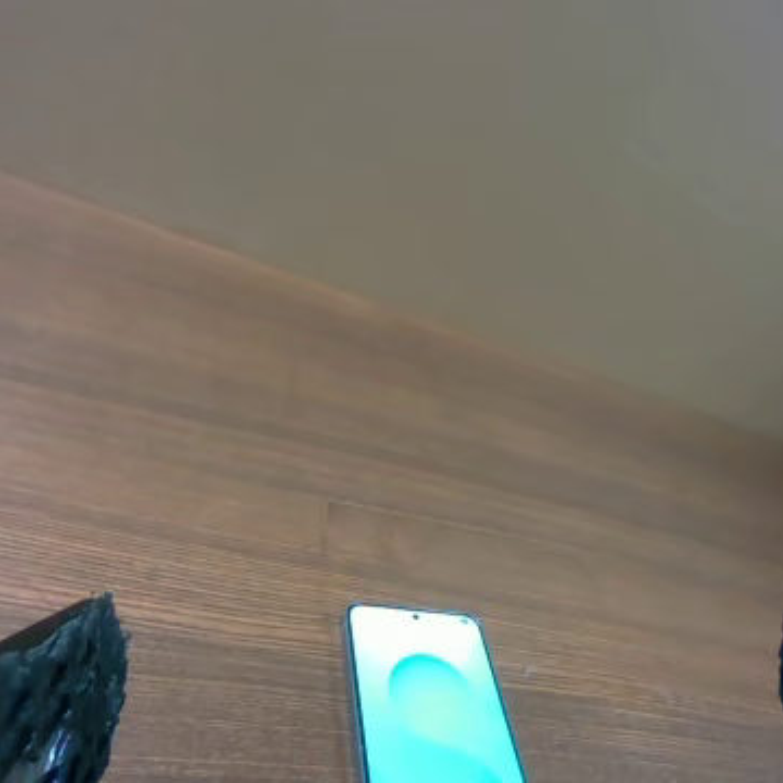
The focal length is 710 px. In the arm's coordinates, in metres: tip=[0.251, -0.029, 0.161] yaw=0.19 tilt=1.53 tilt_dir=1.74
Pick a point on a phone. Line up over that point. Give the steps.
Phone: pixel (436, 738)
Where the gripper would land: below the picture
Error right in the picture: about 0.065 m
Error up in the picture: about 0.117 m
Picture right, in the arm's axes = (cos(yaw), sin(yaw)) = (cos(0.19), sin(0.19)) = (0.982, 0.189)
Picture up, in the arm's axes = (-sin(yaw), cos(yaw)) = (-0.189, 0.982)
Move = error right * picture right + error up * picture up = 0.065 * (0.982, 0.189) + 0.117 * (-0.189, 0.982) = (0.042, 0.127) m
Target = tip + move = (0.251, -0.029) + (0.042, 0.127) = (0.293, 0.098) m
Distance to move = sqrt(0.042^2 + 0.127^2) = 0.134 m
Lined up before the move (within 0.02 m)? 0.134 >= 0.02, so no
